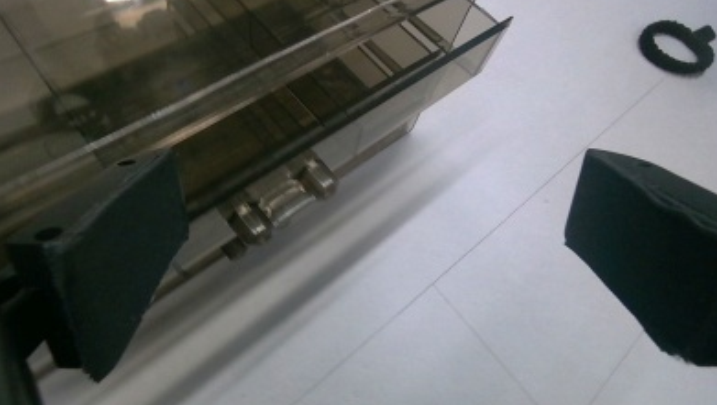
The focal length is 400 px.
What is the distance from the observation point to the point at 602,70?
0.992 ft

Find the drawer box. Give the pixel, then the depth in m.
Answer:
(239, 81), 0.117 m

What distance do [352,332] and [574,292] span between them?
12.6cm

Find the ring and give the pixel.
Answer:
(670, 44)

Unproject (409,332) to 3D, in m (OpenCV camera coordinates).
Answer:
(0.025, 0.064, 0.197)

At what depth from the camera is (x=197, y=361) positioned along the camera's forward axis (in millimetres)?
175

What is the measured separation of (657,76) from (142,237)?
0.377m

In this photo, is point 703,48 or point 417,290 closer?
point 417,290

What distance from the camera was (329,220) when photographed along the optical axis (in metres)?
0.215

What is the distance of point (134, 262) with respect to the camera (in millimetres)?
72

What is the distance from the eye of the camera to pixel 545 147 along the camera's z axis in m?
0.261

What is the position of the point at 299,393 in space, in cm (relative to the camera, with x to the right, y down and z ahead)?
(-2.6, 8.5, 17.7)

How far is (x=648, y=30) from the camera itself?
0.323 meters

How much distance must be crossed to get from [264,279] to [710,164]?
31.3 centimetres

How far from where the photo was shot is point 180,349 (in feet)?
0.579

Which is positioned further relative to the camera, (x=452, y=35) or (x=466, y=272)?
(x=466, y=272)

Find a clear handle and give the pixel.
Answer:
[279,204]

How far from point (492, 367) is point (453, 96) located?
168mm

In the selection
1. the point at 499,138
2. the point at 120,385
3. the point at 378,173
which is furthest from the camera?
the point at 499,138

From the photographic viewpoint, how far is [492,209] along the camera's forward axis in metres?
0.234
